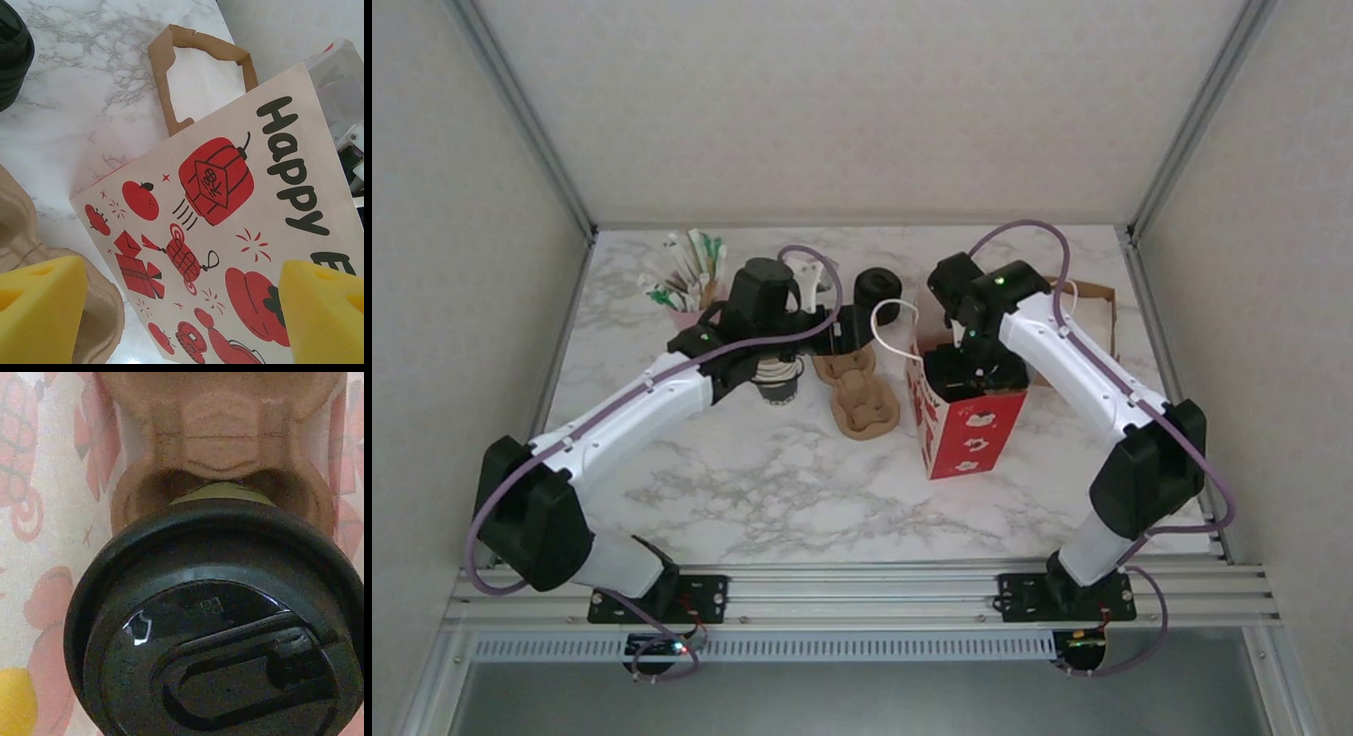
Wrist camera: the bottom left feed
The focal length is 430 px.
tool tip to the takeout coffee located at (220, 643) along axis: 0.5 in
